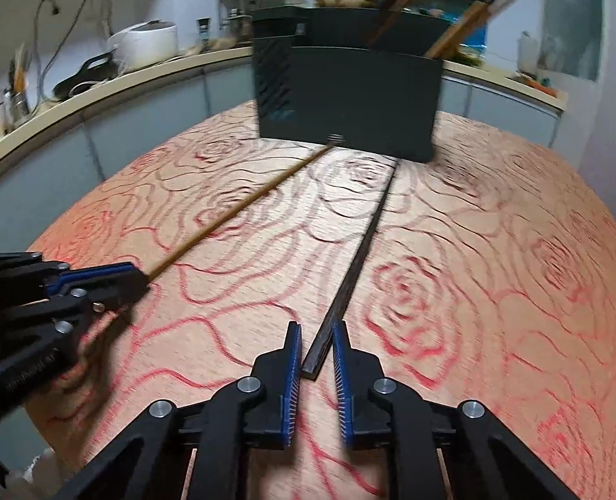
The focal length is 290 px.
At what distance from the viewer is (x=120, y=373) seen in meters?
0.110

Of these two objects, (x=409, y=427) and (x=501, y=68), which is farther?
(x=501, y=68)

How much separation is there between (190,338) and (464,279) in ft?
0.514

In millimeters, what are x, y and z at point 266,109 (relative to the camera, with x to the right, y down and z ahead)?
(-49, -165, 305)

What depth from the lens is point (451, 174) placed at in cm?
26.0

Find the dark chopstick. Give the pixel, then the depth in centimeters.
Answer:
[357,259], 16.8 centimeters

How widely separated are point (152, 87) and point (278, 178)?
0.656 metres

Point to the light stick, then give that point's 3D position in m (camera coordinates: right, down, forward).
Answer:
(239,209), at (-0.052, -0.031, 0.211)

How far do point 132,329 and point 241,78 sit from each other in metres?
1.058

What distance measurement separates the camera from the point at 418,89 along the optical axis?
228 mm

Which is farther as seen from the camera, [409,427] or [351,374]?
[351,374]

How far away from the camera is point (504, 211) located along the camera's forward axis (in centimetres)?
21.2

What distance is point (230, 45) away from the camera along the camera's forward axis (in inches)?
42.81

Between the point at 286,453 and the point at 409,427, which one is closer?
the point at 409,427

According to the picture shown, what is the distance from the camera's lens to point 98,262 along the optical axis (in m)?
0.170

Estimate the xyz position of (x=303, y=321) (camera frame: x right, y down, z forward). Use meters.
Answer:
(-0.002, 0.035, 0.137)

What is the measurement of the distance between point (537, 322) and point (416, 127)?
212mm

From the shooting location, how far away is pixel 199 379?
0.112m

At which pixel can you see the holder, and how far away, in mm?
(348, 96), 261 mm

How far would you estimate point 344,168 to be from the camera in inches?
10.24
